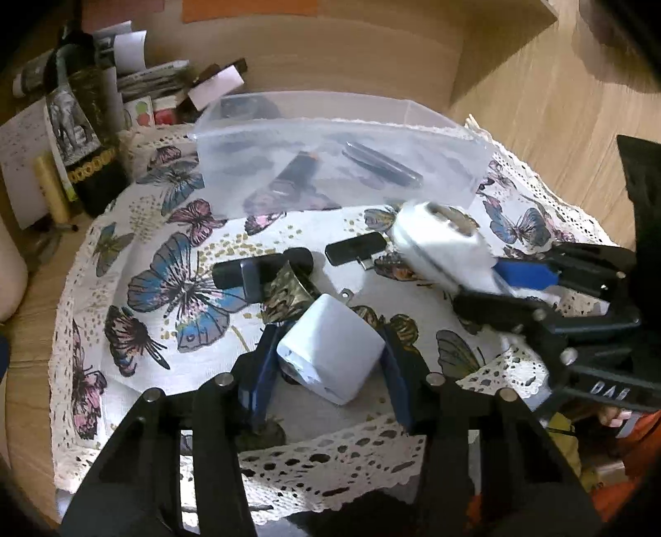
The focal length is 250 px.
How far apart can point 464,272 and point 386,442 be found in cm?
9.0

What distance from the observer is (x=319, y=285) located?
0.151 m

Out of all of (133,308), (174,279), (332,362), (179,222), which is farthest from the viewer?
(179,222)

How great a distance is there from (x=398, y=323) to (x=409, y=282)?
0.109 feet

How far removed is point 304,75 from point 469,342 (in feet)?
1.404

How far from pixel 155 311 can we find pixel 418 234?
0.155 meters

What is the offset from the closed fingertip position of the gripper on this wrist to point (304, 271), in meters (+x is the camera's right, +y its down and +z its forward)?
(-0.015, -0.032, 0.017)

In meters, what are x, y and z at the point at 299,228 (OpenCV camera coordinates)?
(-0.023, -0.028, 0.184)

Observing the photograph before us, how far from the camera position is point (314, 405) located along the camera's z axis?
0.337 feet

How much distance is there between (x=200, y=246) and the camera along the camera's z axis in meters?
0.160

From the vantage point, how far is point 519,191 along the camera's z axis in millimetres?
317

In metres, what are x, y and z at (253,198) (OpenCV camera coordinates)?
(-0.057, -0.050, 0.177)

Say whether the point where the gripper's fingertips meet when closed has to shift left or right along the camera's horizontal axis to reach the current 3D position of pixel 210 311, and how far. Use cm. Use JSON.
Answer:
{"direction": "left", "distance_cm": 6.8}

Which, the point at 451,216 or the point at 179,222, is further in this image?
the point at 179,222

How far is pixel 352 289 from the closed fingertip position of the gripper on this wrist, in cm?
3.3

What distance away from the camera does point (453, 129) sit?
0.226 metres

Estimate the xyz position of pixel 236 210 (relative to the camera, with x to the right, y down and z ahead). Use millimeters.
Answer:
(-72, -43, 180)

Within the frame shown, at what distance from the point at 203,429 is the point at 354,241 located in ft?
0.481

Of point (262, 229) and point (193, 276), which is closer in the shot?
point (193, 276)

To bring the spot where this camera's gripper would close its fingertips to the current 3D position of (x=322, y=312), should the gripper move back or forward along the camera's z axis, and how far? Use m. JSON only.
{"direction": "back", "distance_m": 0.032}

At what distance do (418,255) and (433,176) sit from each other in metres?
0.116

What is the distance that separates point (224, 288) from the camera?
14.1 centimetres

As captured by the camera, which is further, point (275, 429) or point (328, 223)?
point (328, 223)

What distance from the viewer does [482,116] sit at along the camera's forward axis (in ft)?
1.206

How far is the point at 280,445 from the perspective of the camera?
8.8 cm

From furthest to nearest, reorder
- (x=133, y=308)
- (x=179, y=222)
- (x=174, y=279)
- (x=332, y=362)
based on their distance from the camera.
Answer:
(x=179, y=222) → (x=174, y=279) → (x=133, y=308) → (x=332, y=362)

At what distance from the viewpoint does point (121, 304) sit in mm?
115
